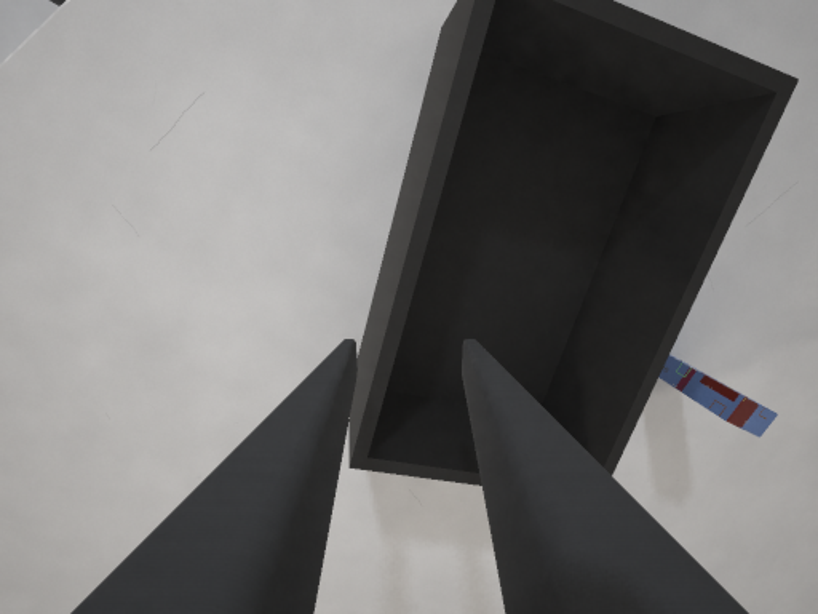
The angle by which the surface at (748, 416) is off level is 0°.
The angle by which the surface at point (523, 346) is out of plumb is 90°.
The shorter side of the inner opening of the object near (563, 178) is 10.4 centimeters.
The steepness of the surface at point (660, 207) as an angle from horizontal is 90°.
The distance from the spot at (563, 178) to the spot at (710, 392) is 12.5 centimeters.
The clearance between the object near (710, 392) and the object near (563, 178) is 4.6 centimeters.
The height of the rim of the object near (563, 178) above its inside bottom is 5.9 centimeters.
